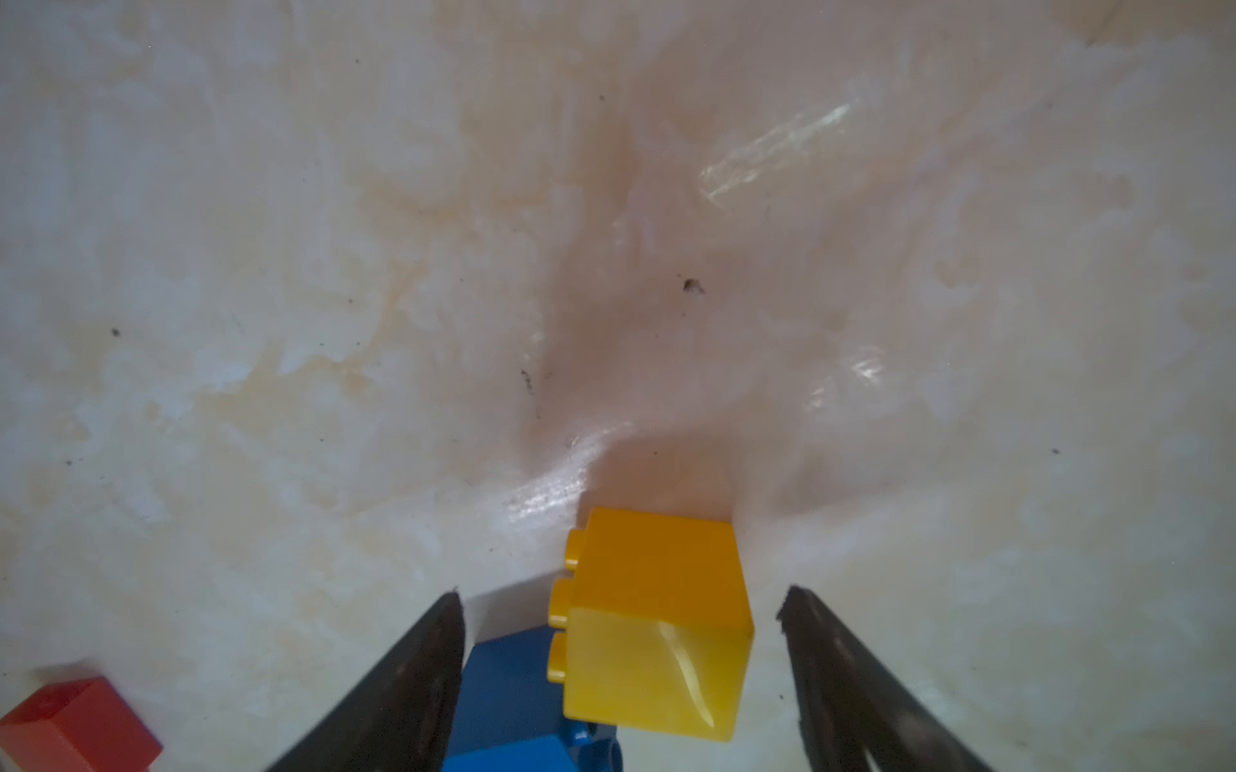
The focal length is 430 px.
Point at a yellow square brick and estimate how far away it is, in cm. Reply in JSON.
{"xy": [649, 655], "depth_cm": 9.1}
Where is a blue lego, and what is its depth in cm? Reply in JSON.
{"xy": [512, 733], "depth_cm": 10.8}
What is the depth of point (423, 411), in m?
0.11
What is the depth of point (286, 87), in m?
0.09
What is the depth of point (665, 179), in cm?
9.1
